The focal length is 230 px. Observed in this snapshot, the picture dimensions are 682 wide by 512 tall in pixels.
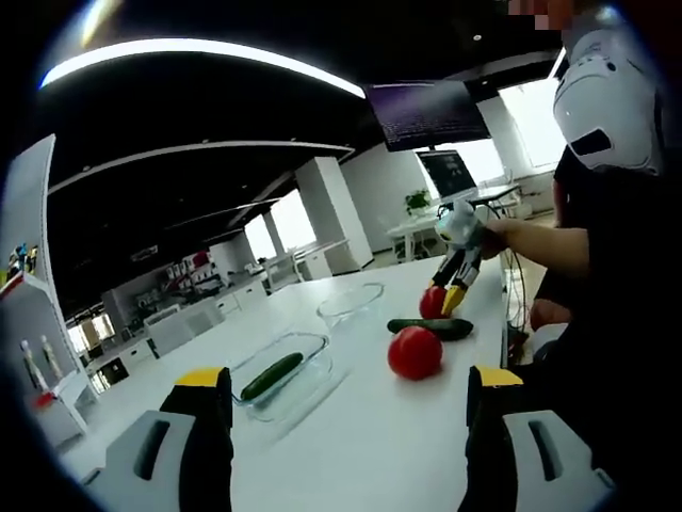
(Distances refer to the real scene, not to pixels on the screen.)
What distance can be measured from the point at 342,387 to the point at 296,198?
5.446 metres

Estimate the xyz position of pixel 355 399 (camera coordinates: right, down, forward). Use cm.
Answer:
(0.9, 19.1, 26.8)

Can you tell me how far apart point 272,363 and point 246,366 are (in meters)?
0.051

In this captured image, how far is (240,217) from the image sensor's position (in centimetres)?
558.8

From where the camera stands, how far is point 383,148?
14.857 ft

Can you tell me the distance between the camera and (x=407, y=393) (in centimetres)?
24.6

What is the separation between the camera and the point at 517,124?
2741 mm

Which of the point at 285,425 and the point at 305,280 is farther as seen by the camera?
the point at 305,280

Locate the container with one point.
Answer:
(278,379)

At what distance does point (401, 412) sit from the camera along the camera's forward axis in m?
0.217

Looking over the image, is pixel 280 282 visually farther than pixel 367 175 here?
No

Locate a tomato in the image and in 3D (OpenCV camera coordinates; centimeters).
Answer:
[415, 352], at (8.2, 11.4, 25.3)

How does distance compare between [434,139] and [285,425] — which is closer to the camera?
[285,425]

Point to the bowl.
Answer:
[354,305]

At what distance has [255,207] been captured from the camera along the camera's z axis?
5.524 metres

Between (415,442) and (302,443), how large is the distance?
138 millimetres

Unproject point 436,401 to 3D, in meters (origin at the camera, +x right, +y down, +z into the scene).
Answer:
(0.103, 0.166, 0.212)

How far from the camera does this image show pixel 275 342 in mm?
414

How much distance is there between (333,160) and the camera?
4.382m

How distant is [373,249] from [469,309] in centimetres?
500.8
